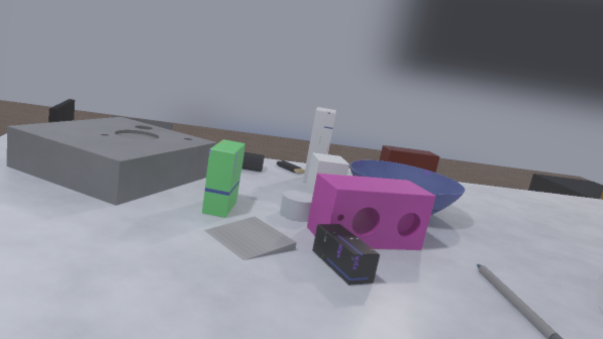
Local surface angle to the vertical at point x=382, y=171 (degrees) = 33
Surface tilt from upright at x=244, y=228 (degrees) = 82
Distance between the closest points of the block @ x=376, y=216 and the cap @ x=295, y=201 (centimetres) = 1.2
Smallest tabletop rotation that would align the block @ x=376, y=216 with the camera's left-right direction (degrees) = 20
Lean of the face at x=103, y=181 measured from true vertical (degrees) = 0
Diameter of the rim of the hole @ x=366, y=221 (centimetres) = 2.7
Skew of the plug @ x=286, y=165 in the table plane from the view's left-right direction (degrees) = 44
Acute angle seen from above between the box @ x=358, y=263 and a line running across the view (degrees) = 63
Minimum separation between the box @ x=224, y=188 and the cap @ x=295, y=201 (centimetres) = 4.5
